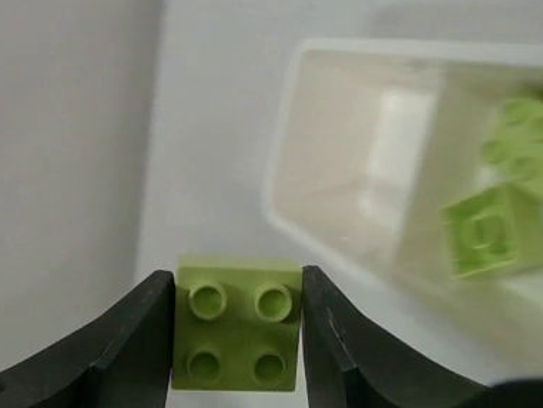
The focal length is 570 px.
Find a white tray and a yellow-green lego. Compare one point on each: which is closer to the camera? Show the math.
White tray: pixel (386, 120), depth ~ 31.2 cm
Yellow-green lego: pixel (237, 303), depth ~ 13.7 cm
Comparison: 13.7 < 31.2
Closer: yellow-green lego
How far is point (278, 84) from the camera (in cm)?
43.7
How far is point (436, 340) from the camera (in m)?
0.271
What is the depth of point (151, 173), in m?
0.728
